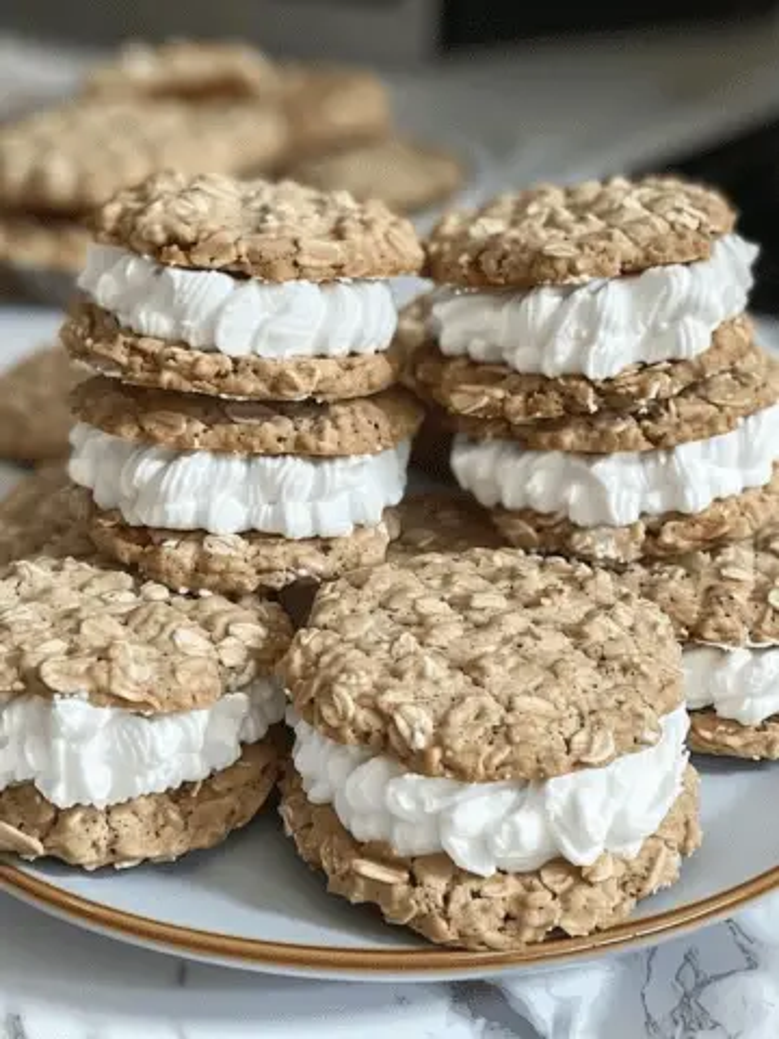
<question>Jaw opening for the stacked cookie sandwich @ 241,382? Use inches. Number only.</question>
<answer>2.7</answer>
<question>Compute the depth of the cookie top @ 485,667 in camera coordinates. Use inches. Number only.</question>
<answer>17.5</answer>
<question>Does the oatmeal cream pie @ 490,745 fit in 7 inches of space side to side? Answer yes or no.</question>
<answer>Yes</answer>
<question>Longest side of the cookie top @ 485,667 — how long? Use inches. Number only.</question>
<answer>2.9</answer>
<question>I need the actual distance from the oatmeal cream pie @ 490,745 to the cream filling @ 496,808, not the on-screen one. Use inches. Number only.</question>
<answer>0.5</answer>
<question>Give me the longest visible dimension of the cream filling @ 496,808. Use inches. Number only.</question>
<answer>2.6</answer>
